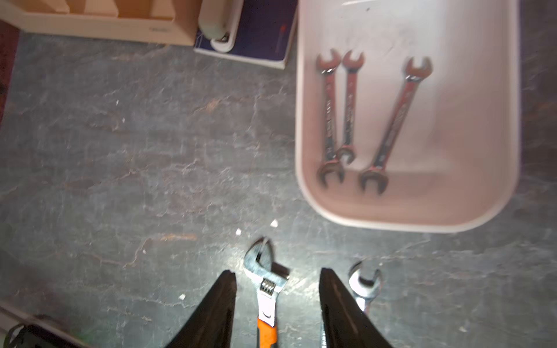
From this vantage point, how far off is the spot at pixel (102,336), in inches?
11.3 inches or so.
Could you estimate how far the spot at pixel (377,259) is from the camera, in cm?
Maybe 22.0 centimetres.
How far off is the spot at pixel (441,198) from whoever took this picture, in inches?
It's roughly 7.4 inches from the lens.
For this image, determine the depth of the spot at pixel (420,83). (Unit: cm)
About 21.5 centimetres.
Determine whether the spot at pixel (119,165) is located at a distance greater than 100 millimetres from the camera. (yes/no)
yes
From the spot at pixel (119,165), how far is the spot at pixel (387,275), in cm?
Roughly 38.5 centimetres.
